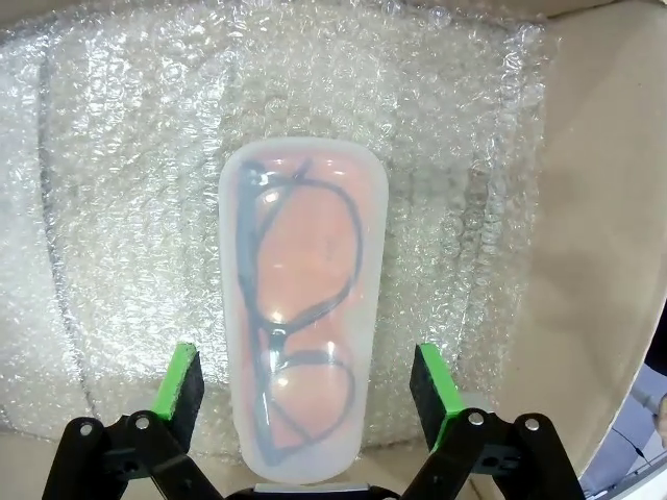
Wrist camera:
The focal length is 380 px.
How far does the camera sit from pixel (596, 239)?
Answer: 11.4 centimeters
From this vantage point, how far off is pixel (427, 263)?
Answer: 16.8 centimeters
Am I right that pixel (474, 177) is closer to the camera than pixel (165, 104), or not? (yes/no)
Answer: No
